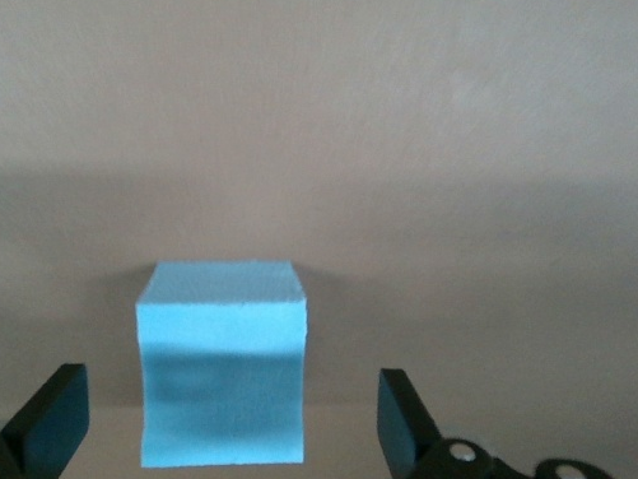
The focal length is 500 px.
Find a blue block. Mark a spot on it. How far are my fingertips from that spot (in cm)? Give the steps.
Where the fingertips would meet: at (234, 397), depth ≈ 16.4 cm
Blue block: at (220, 378), depth ≈ 16.3 cm
Ahead = object depth − fingertip depth = 16.3 − 16.4 = -0.1 cm
Right of the fingertips ≈ -0.4 cm
Down from the fingertips ≈ -0.6 cm
Total distance = √(ahead² + right² + down²) = √((-0.1)² + (-0.4)² + (-0.6)²) = 0.7 cm
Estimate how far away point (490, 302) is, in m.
0.22
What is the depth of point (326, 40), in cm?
20.2
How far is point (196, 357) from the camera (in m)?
0.16
